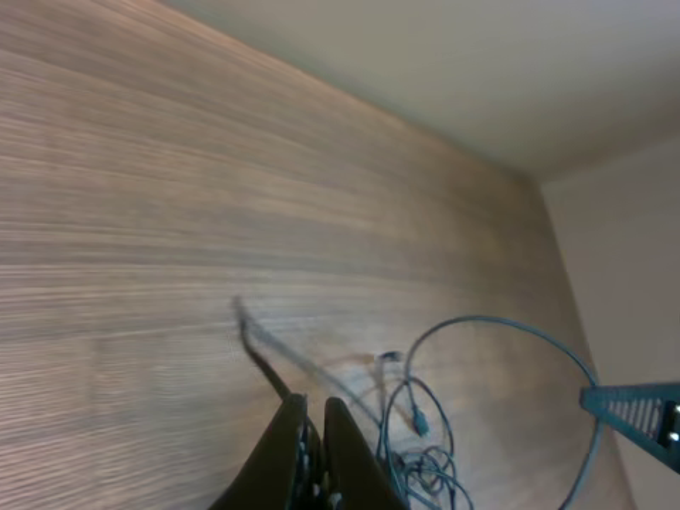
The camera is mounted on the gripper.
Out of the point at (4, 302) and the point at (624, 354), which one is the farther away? The point at (624, 354)
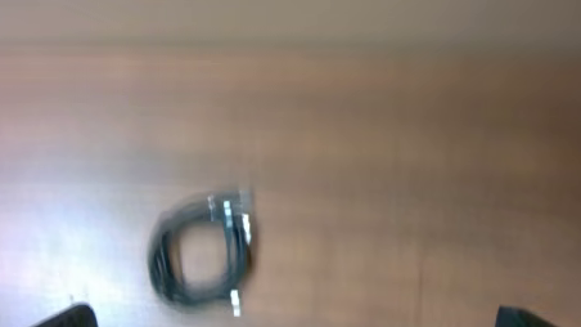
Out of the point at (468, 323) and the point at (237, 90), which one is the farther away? The point at (237, 90)
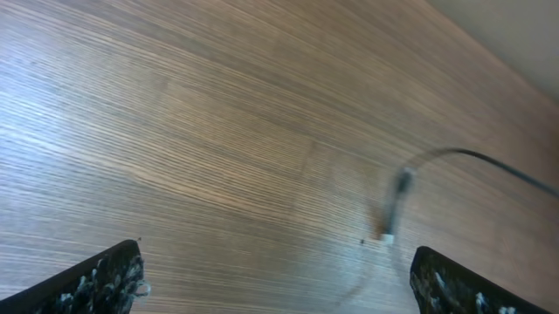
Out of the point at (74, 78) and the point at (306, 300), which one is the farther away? The point at (306, 300)
